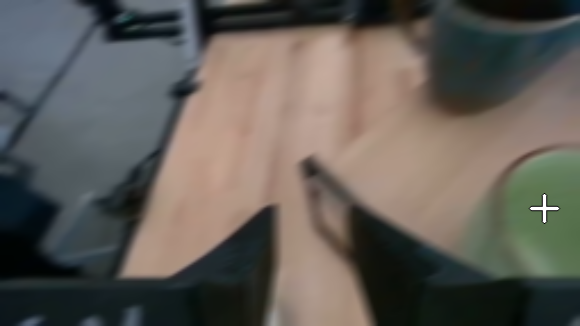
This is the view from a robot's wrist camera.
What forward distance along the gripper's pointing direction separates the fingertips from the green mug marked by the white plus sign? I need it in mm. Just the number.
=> 57
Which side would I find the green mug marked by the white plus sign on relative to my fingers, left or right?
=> right
